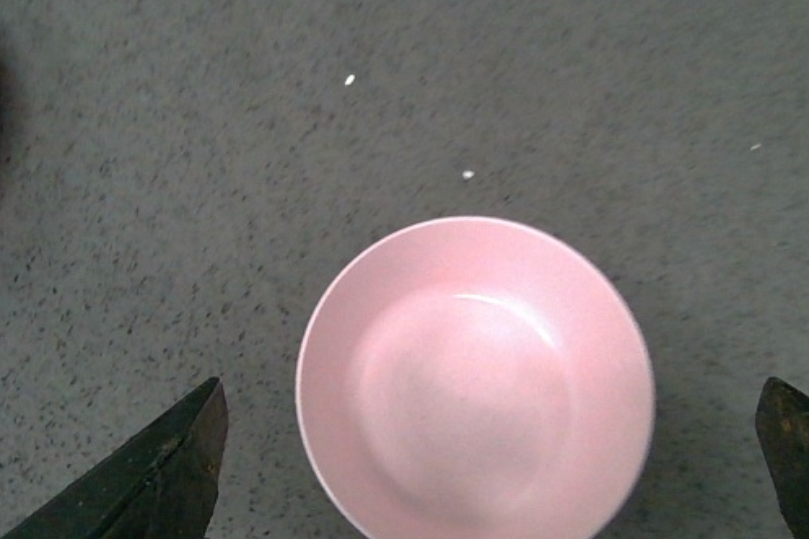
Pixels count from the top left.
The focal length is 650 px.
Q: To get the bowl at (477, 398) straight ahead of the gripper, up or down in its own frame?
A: down
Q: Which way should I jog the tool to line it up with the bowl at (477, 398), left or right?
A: right
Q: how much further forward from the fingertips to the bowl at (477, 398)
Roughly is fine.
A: 12 centimeters
